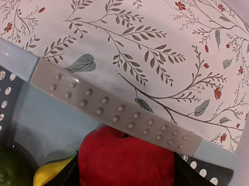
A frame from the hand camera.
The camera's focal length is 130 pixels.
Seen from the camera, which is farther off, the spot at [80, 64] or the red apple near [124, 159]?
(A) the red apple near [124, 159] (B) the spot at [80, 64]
B
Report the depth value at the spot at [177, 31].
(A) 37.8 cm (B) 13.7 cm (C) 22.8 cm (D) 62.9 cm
B
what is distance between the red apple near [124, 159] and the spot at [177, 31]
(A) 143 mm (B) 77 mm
A
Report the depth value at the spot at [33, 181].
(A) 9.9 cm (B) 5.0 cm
A
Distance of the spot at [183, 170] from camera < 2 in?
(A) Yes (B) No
B
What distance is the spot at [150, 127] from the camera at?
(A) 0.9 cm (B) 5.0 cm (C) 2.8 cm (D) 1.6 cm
B
